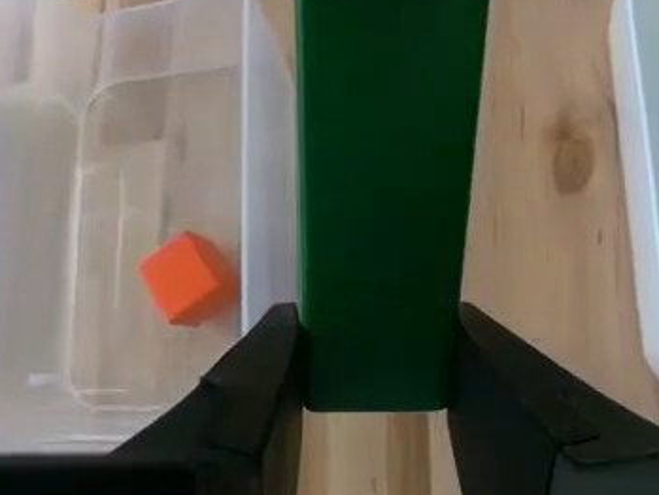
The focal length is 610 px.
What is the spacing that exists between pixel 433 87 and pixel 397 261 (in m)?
0.03

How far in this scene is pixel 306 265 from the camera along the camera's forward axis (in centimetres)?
8.9

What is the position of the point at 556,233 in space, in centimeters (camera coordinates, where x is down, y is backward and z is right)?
(-0.6, -26.0, 9.6)

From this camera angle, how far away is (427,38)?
0.257 ft

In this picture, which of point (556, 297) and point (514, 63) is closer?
point (556, 297)

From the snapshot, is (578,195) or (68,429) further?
(68,429)

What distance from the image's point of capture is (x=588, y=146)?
0.861 feet

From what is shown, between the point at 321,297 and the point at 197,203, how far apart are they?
0.741 ft

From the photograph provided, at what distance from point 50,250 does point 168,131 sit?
0.09 meters

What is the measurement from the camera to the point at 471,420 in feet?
0.27

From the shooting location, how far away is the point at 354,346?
0.09 m

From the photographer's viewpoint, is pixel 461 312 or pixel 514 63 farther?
pixel 514 63

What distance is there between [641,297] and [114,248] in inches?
9.62

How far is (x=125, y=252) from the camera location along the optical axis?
310 millimetres

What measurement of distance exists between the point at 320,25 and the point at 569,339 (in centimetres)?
21.1

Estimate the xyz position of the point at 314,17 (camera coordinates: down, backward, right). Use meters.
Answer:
(-0.030, -0.078, -0.002)

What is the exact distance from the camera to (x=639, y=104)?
0.678 ft

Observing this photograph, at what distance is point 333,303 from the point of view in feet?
0.30

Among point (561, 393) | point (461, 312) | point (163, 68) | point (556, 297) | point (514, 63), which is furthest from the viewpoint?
point (163, 68)

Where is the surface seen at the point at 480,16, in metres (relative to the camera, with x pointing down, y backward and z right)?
(-0.030, -0.078, 0.019)

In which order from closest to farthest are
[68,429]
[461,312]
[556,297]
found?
1. [461,312]
2. [556,297]
3. [68,429]

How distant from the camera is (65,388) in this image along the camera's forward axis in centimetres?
30.5

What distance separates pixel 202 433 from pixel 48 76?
1.104ft
